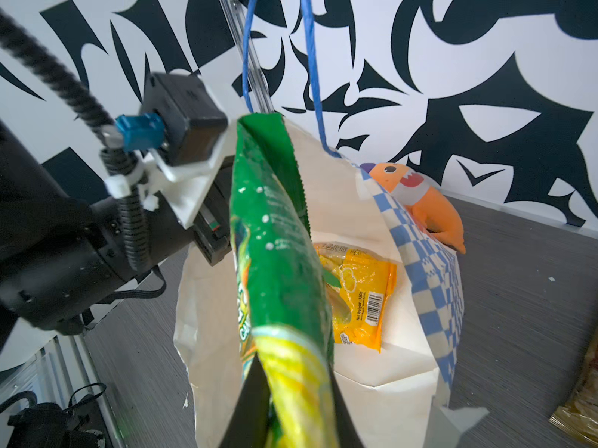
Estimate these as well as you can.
The photo places the yellow-orange packet at (361, 299) at a depth of 371 mm.
The surface at (193, 175) sits 143 mm from the camera.
Along the camera's viewing axis, the surface at (171, 407) is 428 mm out.
The surface at (203, 75) is farther from the camera than the green packet at (279, 251) by 549 mm.
The estimated depth of the surface at (583, 408) from the camera is 268 mm.
The camera sees the surface at (295, 218) at a depth of 82 mm.
